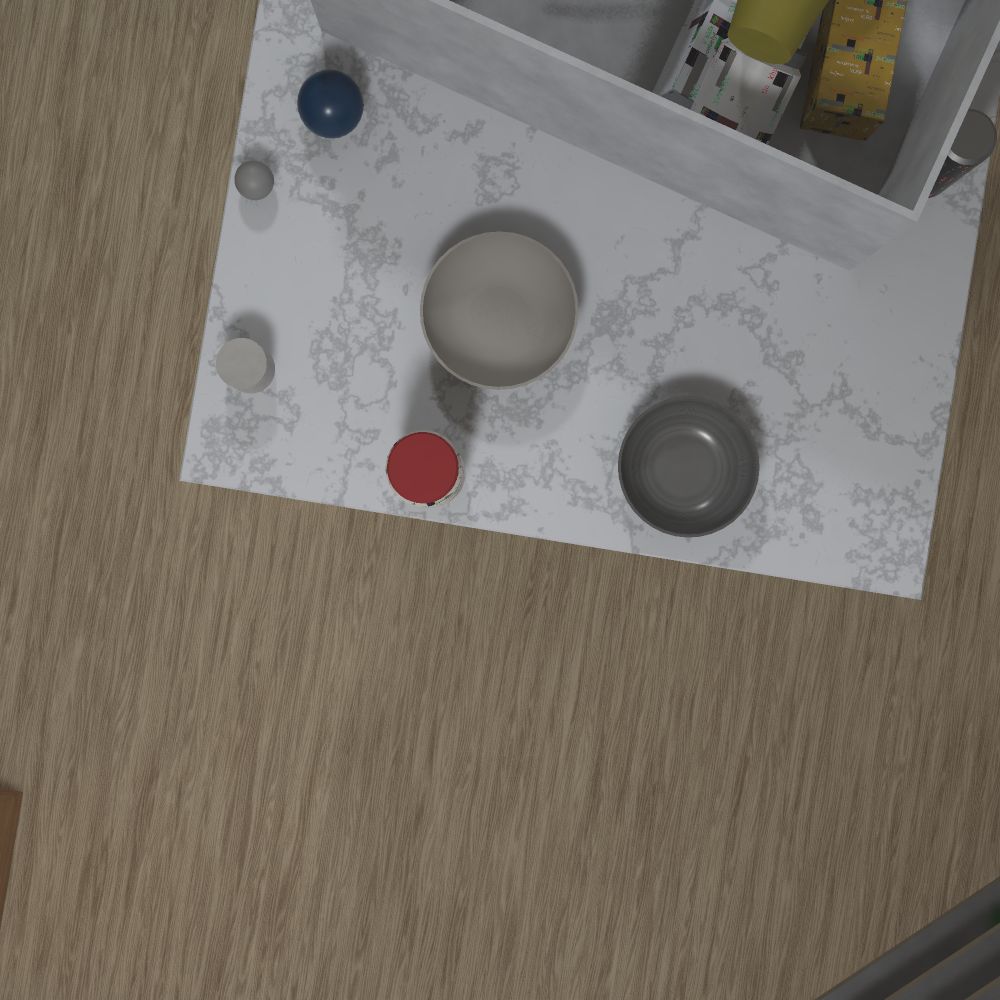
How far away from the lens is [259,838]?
2.26 metres

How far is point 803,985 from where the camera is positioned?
7.385 feet

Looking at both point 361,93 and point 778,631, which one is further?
point 778,631

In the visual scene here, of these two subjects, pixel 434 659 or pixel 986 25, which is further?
pixel 434 659

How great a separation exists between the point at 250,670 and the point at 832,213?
140.0 cm

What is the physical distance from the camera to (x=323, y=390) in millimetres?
1352

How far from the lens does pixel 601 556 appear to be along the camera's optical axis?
2264 millimetres

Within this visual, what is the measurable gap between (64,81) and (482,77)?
1286 mm

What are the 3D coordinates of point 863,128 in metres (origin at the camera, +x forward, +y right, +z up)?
(1.317, 0.365, 0.373)

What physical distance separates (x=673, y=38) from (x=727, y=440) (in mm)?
420

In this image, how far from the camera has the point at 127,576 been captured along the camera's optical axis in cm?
226.4

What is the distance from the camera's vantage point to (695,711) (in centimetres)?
226.0

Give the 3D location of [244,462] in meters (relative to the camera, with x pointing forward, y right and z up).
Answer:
(1.351, -0.263, 0.039)

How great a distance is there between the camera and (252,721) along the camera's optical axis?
2259 millimetres

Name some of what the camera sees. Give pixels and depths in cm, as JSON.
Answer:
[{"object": "ball", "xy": [254, 180], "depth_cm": 131.7}]

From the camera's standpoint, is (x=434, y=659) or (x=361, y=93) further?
(x=434, y=659)

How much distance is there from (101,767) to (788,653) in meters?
1.20

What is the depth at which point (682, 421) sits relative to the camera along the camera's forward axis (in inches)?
52.81
